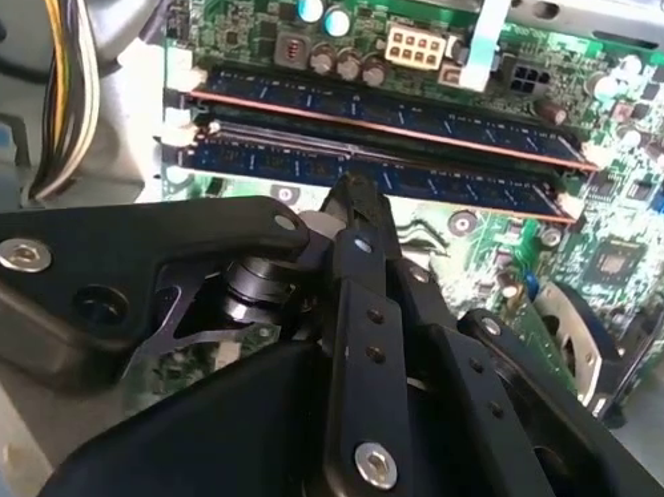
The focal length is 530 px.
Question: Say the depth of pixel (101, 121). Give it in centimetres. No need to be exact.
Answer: Looking through the camera, pixel (101, 121) is about 21 centimetres away.

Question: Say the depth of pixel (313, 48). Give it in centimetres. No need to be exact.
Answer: Looking through the camera, pixel (313, 48) is about 18 centimetres away.

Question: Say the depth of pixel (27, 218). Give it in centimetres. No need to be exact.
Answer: Looking through the camera, pixel (27, 218) is about 8 centimetres away.

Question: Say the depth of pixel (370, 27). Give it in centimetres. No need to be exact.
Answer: Looking through the camera, pixel (370, 27) is about 18 centimetres away.

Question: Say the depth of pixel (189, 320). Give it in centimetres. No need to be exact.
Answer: Looking through the camera, pixel (189, 320) is about 10 centimetres away.

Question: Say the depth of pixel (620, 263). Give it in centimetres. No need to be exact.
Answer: Looking through the camera, pixel (620, 263) is about 23 centimetres away.

